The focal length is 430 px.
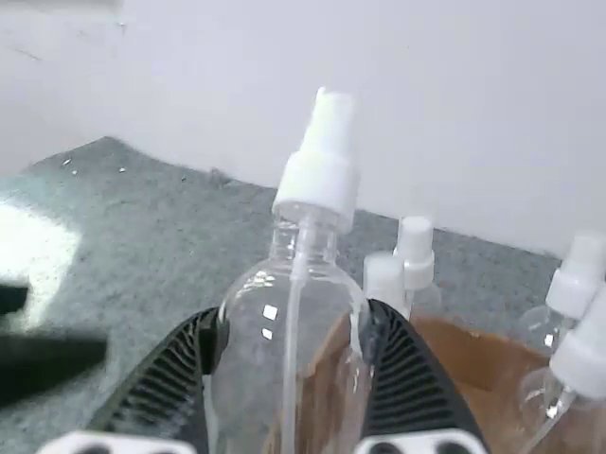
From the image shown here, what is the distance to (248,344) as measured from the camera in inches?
4.50

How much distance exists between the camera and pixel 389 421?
0.08 meters

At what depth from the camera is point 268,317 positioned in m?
0.11

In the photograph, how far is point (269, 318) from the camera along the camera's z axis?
0.375 ft

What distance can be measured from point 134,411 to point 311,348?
46 millimetres

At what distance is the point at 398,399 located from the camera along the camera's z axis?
3.50 inches

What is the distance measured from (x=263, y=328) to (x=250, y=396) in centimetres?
1.8

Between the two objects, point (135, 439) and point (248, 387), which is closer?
point (135, 439)

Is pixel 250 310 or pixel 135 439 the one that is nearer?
pixel 135 439

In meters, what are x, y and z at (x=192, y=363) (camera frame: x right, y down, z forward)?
(-0.027, 0.031, 0.098)

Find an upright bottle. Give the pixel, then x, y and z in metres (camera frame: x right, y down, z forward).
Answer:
(285, 294), at (-0.007, 0.018, 0.114)

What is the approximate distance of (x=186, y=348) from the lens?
0.10m

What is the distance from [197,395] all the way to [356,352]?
0.04m

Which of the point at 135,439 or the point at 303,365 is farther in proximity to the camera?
the point at 303,365

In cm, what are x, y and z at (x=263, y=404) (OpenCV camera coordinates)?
(-1.3, 4.7, 11.4)

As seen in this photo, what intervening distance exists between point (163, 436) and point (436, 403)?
5.3 centimetres

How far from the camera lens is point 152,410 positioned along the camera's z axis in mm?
83

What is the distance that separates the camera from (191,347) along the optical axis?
103 millimetres
